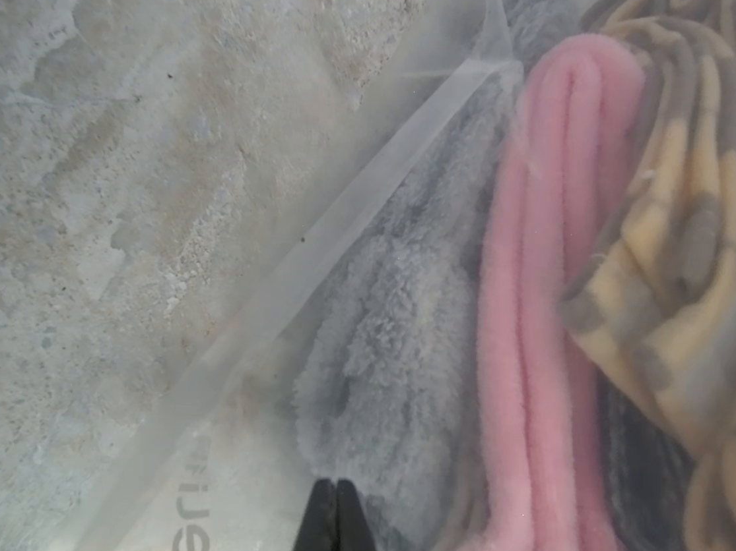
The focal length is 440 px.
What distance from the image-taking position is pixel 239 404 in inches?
6.84

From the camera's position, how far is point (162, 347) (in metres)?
0.15

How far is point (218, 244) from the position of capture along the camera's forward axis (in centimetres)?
16.2

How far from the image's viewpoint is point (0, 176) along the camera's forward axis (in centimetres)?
12.1

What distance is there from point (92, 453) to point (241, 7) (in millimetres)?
157

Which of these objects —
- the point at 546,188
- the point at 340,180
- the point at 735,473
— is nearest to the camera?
the point at 735,473

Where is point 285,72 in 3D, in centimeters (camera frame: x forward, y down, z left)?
(17.2, -7.7, 3.4)

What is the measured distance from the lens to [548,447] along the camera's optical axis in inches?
5.54

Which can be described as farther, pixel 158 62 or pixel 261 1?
pixel 261 1

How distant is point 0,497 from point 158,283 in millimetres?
74

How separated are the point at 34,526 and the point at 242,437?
0.226 ft

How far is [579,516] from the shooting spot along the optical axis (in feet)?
0.46

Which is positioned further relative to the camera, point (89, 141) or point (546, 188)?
point (546, 188)

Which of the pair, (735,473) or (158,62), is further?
(158,62)

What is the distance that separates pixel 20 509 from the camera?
13.3cm

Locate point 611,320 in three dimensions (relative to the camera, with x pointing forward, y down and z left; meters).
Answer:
(0.131, 0.011, -0.068)

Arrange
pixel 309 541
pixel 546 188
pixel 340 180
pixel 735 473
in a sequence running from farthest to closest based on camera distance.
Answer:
pixel 340 180
pixel 546 188
pixel 735 473
pixel 309 541

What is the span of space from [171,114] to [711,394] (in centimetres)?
18.0

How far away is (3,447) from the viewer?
0.13 m

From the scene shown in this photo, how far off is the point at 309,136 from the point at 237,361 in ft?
0.30

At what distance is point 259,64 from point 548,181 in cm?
11.6

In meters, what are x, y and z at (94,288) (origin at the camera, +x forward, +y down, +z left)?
(0.139, 0.004, 0.090)

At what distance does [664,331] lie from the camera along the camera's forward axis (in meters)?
0.13
